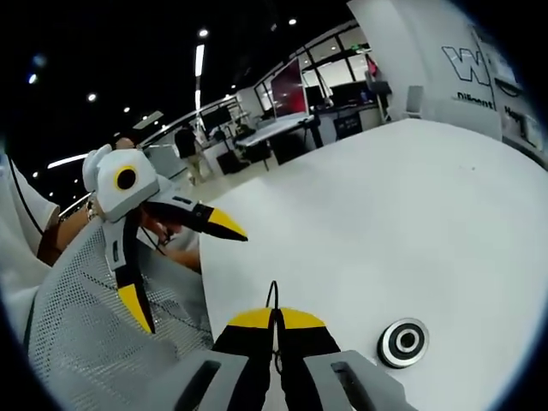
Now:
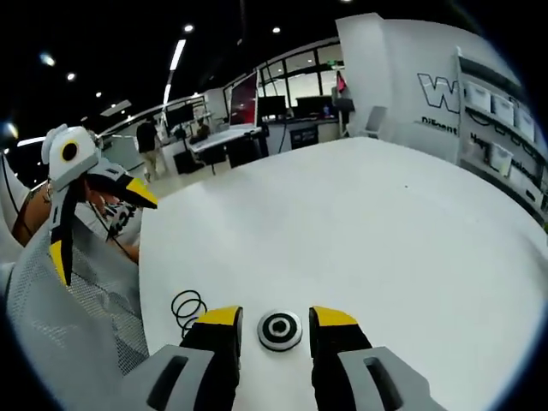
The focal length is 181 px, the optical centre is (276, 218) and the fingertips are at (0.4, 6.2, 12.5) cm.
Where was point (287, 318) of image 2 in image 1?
[416, 329]
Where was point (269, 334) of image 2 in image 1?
[395, 348]
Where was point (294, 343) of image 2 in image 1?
[417, 359]
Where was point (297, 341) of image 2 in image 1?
[420, 357]
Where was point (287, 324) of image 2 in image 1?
[416, 337]
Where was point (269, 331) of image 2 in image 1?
[396, 345]
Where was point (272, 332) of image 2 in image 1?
[399, 346]
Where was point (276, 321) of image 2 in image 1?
[404, 333]
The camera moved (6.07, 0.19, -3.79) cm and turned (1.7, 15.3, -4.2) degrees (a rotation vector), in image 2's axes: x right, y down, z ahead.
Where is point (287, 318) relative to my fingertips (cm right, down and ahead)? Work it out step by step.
Same point in image 1: (416, 329)
Lens distortion: too large to triangulate
Depth by eye ≈ 15.0 cm
Right of the camera ≈ 1.0 cm
Down from the camera ≈ 9.3 cm
Offset = (right, down, depth) − fingertips = (1.0, 9.3, 15.0) − (0.4, 6.2, 12.5) = (0.6, 3.1, 2.5) cm
Would the fingertips close on that exact spot? no
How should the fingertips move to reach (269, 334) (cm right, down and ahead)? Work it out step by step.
Same point in image 1: (395, 348)
Lens distortion: too large to triangulate
Depth by eye ≈ 13.8 cm
Right of the camera ≈ -0.6 cm
Down from the camera ≈ 10.3 cm
Offset = (right, down, depth) − fingertips = (-0.6, 10.3, 13.8) − (0.4, 6.2, 12.5) = (-1.0, 4.1, 1.3) cm
Would the fingertips close on that exact spot? no
